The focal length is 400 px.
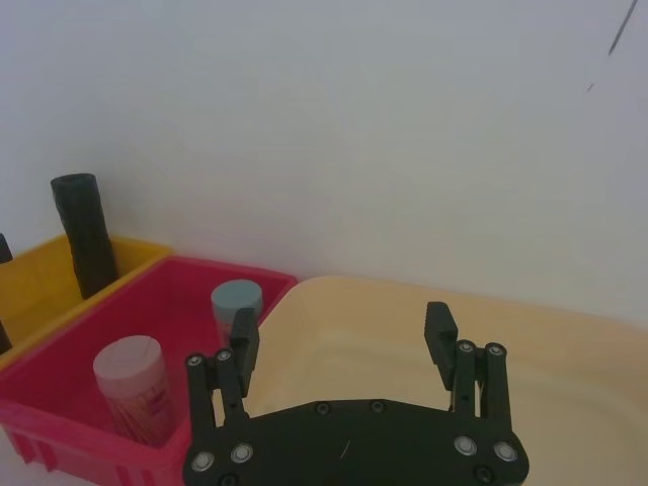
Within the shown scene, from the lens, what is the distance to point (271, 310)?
0.382m

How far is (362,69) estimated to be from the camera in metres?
0.345

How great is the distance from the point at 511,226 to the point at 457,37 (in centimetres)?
16.4

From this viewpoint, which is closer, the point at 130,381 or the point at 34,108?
the point at 130,381

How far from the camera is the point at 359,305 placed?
1.428 feet

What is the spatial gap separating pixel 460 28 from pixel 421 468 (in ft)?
1.020

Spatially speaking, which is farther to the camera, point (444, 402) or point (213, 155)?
point (213, 155)

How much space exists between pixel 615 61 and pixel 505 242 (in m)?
0.157

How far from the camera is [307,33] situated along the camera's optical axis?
350 millimetres

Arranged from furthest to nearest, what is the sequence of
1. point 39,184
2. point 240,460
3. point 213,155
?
point 39,184 → point 213,155 → point 240,460

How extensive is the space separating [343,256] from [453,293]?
4.73 inches

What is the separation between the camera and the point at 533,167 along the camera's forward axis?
1.068 feet

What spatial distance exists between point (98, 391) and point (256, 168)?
0.270 metres

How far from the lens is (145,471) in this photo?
24.5cm

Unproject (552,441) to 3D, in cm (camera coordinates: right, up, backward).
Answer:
(19.0, -16.7, -33.1)

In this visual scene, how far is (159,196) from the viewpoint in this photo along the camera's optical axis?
1.615 feet

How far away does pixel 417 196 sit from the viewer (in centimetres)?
37.6

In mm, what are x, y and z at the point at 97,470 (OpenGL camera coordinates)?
(-160, -160, -276)

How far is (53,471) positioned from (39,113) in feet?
1.377

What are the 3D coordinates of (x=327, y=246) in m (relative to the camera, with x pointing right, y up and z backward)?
(0.002, -0.004, -0.440)

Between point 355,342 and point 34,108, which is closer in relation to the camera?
point 355,342

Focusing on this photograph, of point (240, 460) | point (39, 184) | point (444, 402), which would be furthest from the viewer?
point (39, 184)

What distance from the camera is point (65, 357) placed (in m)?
0.357
